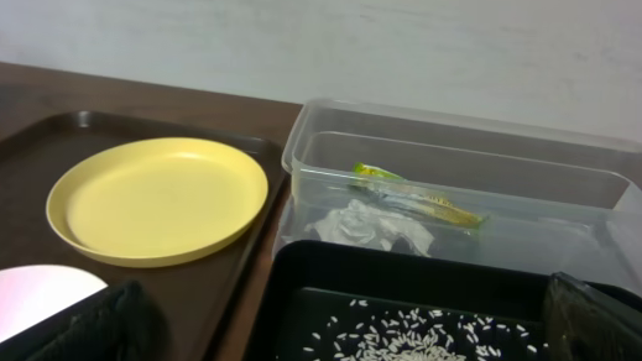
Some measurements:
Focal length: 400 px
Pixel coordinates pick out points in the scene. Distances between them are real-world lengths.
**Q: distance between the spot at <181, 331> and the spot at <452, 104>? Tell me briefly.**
I'd say 45.3 cm.

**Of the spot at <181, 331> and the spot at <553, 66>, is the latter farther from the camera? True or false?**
True.

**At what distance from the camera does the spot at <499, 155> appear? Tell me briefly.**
The spot at <499, 155> sits about 37.4 cm away.

